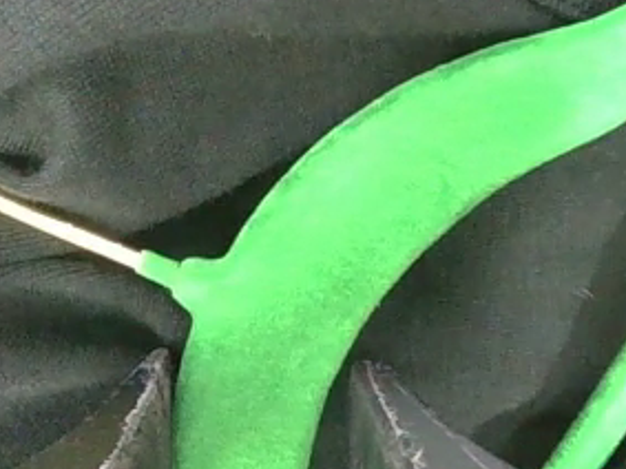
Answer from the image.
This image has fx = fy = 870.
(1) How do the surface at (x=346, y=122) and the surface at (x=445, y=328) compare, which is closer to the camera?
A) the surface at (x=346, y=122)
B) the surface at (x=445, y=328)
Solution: A) the surface at (x=346, y=122)
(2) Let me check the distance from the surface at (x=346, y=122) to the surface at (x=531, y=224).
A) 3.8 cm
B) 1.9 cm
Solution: A) 3.8 cm
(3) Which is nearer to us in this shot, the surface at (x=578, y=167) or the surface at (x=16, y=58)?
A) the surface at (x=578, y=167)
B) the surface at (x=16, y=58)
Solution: B) the surface at (x=16, y=58)
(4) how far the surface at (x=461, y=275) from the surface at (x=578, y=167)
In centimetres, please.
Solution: 2.5 cm.
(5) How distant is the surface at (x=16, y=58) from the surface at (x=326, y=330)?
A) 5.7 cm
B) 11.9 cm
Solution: A) 5.7 cm
